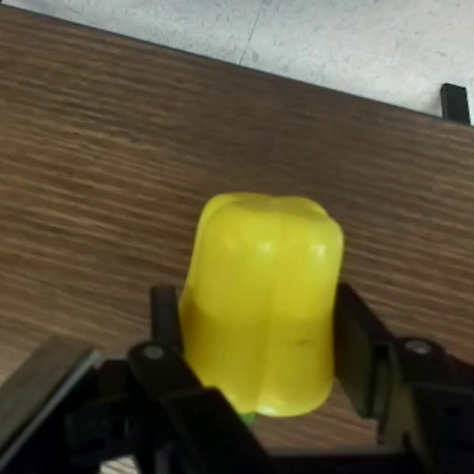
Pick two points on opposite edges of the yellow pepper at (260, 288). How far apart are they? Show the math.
True size: about 6.0 cm
Endpoints: (251, 411), (267, 196)
Apparent size = sqrt((267 - 251)^2 + (411 - 196)^2) = 216 px
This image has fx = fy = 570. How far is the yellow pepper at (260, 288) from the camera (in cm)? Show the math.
Distance = focal length * true size / apparent size = 570 * 6.0 / 216 = 15.8 cm
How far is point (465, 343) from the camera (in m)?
0.199
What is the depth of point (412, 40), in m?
0.821
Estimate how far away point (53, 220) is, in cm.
20.9
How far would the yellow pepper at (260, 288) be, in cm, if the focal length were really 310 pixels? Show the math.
Distance = focal length * true size / apparent size = 310 * 6.0 / 216 = 8.6 cm
